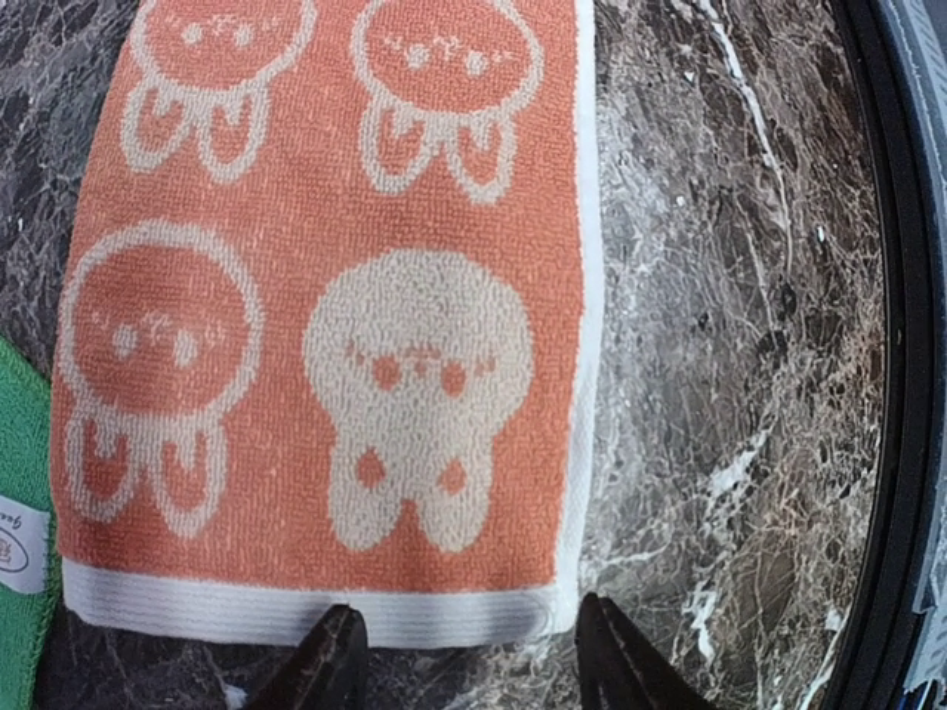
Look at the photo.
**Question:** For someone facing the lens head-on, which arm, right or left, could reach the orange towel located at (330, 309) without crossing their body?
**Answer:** Right.

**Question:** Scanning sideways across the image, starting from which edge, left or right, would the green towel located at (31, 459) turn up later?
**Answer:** Right.

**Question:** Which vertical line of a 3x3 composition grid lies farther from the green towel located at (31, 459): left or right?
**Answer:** Right.

